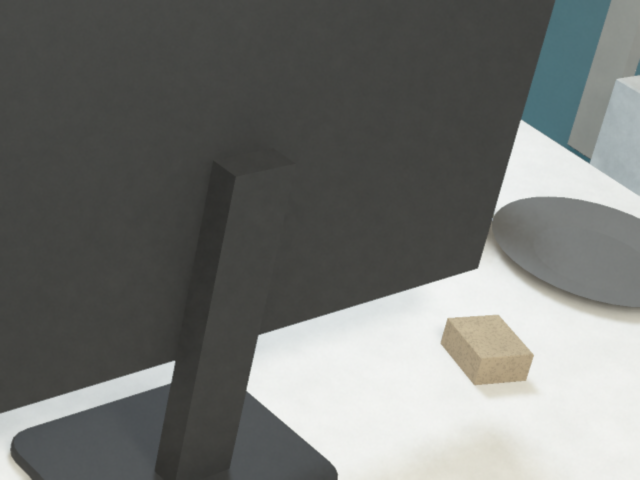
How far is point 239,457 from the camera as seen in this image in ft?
4.185

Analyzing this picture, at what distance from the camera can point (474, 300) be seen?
1591mm

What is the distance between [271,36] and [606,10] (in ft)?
14.109

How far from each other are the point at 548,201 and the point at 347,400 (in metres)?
0.491

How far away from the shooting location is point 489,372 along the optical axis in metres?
1.454

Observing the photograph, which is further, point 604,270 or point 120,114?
point 604,270

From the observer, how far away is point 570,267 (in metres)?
1.684

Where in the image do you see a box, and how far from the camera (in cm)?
[486, 349], 145.6 cm

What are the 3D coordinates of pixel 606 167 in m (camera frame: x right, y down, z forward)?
(0.609, -0.154, 3.438)

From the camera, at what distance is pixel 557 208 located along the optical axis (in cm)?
178.3

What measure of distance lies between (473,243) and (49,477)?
0.417 metres

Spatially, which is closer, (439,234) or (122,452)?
(122,452)

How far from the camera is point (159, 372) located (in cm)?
137.3

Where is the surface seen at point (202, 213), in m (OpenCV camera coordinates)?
(-0.082, -0.019, 1.133)

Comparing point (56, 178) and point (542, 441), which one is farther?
point (542, 441)

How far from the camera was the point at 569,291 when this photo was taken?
5.294ft

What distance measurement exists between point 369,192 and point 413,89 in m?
0.088

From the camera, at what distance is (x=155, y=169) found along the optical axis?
108.0 cm
